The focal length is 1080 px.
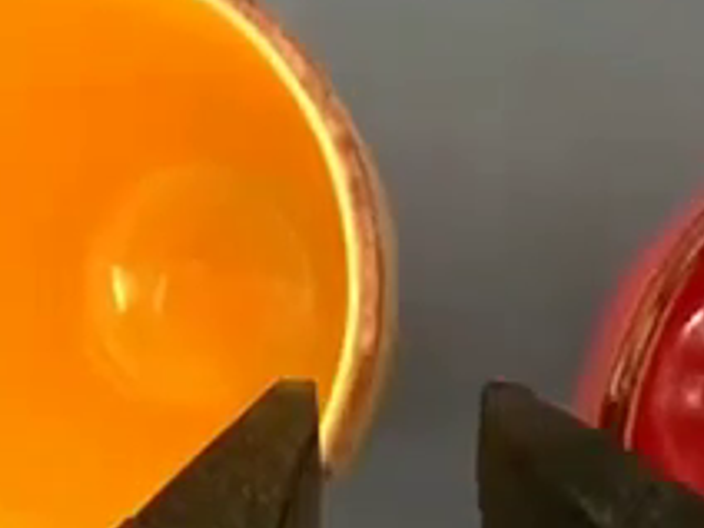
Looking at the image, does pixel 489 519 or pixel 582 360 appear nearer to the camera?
pixel 489 519

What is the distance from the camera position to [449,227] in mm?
219

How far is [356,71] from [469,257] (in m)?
0.045

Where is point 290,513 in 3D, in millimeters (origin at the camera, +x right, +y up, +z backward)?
(-5, -18, -78)

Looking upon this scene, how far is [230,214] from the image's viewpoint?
0.202 meters

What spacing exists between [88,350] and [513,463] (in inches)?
4.80

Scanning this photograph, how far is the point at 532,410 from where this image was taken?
9.8cm

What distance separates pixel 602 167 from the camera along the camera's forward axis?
0.216m

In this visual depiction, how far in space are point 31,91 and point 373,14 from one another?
0.088 meters

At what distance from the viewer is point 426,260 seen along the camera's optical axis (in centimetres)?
21.9

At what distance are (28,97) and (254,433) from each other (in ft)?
0.279

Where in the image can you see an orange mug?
[28, 264]

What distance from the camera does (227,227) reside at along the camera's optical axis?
0.203 m

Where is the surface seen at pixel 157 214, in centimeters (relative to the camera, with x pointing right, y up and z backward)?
(-3.7, 0.9, -20.0)

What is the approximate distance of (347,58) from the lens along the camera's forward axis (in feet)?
0.729

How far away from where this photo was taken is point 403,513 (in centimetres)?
21.9
